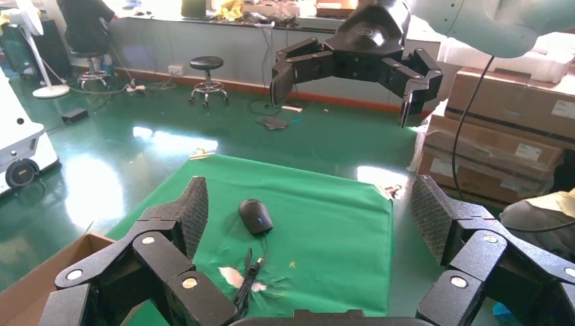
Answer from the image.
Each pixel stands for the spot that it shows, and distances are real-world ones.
The spot at (371, 168) from the spot at (192, 103), distance? A rough figure will do.
191cm

What's the camera's distance to the spot at (162, 144)? A rough figure will do.
251cm

Is there a mouse in view? (yes/no)
yes

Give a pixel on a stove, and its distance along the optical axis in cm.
not in frame

